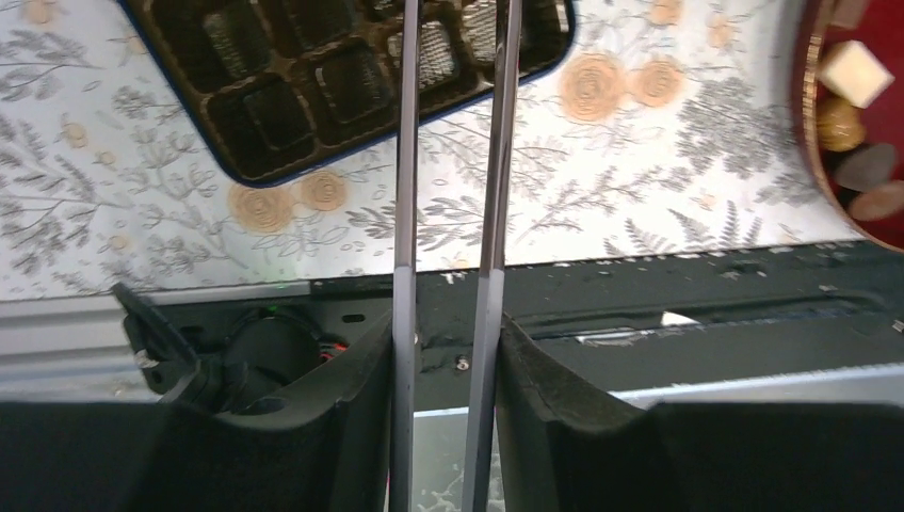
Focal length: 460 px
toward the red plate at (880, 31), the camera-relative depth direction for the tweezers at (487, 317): farther
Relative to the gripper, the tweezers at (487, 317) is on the right.
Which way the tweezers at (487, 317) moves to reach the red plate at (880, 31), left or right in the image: right.
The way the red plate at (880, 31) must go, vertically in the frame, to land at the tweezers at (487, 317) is down.
